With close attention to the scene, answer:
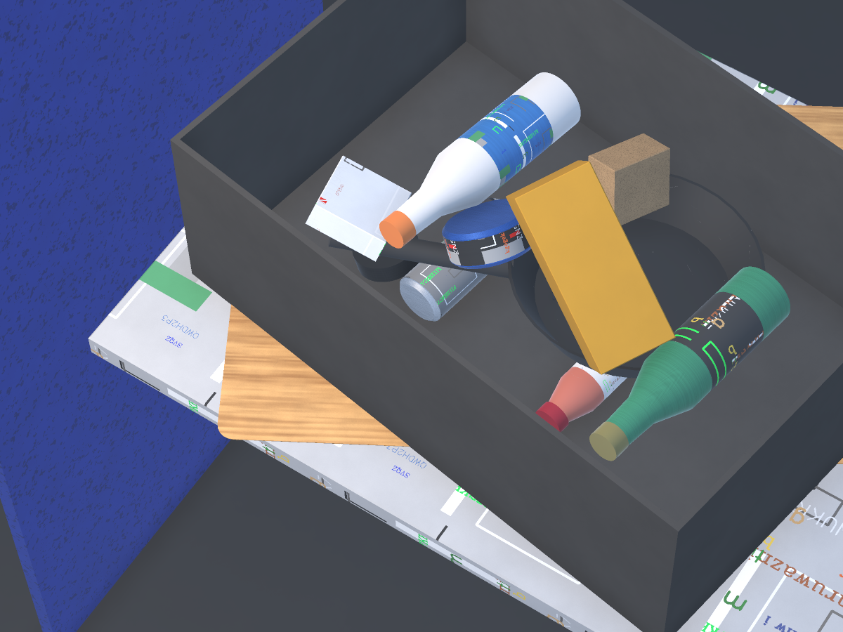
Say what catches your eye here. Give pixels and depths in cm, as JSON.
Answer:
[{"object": "box", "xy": [356, 207], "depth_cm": 239.4}, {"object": "can", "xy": [485, 236], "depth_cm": 234.6}]

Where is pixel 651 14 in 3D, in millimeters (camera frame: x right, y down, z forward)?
(342, -449, 3875)

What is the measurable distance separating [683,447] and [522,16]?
1.545 feet

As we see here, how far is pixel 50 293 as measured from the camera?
282.1cm

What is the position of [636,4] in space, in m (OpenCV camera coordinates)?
(0.321, -0.464, 3.886)

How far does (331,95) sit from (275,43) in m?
0.482

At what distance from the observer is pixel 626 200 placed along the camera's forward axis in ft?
7.986

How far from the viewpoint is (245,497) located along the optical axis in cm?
344.4

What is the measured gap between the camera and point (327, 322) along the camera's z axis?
2.394m

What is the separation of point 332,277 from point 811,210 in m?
0.469

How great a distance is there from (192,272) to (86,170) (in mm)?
264

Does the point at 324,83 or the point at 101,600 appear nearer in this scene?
the point at 324,83

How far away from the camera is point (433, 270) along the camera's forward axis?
8.170 ft

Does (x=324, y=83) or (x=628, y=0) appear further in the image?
(x=628, y=0)

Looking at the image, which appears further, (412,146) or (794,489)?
(412,146)

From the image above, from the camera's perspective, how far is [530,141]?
2.420m

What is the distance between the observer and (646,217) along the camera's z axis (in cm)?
250.9

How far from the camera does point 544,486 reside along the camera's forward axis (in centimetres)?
228.4
